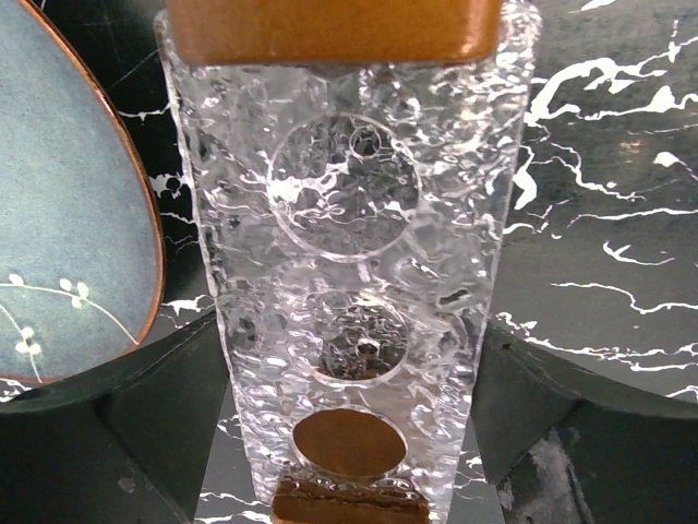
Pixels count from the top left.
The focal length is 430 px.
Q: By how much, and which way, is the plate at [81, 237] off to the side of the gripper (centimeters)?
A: left: 12.2
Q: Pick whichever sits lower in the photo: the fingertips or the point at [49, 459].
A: The point at [49, 459]
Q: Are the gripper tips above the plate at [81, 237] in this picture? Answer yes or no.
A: No
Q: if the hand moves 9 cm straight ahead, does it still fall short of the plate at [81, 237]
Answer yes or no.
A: No
